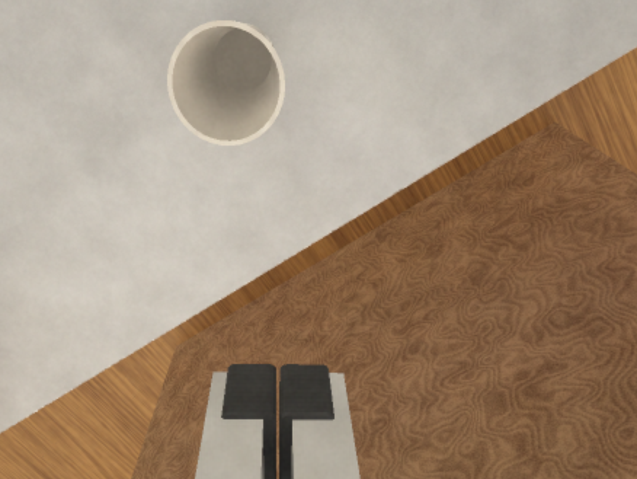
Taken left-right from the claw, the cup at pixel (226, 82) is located 0.042 meters left.
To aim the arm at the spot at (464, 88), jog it 0.143 meters right and 0.008 meters up.
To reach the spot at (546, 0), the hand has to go right.
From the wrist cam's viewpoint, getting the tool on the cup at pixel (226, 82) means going up.
